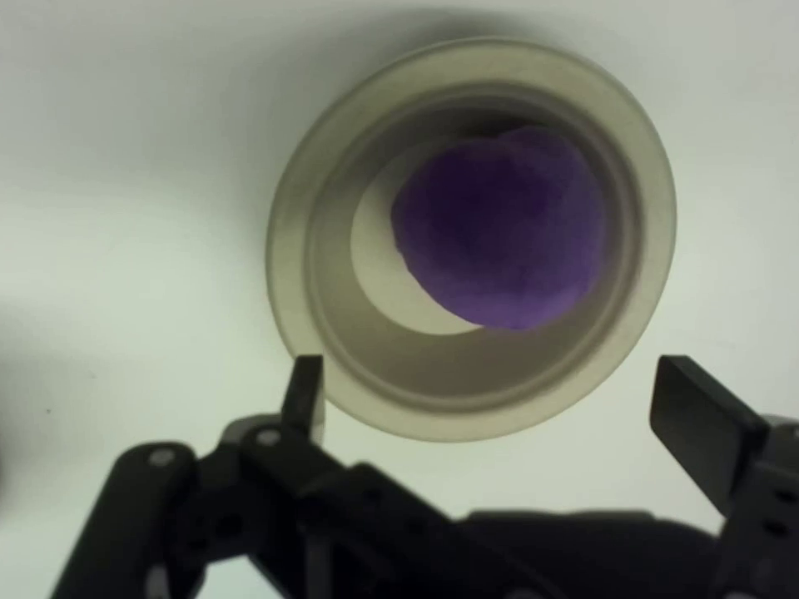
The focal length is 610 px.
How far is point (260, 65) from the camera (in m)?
0.23
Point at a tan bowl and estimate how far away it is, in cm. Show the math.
Location: (439, 379)
Endpoints: (354, 89), (592, 390)
Size in pixels = sqrt((592 - 354)^2 + (390 - 89)^2) = 384 px
Actual size: about 14.5 cm
Distance from the camera = focal length * actual size / size in pixels = 610 * 14.5 / 384 = 23.0 cm
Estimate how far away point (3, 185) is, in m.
0.23
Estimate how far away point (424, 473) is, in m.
0.31
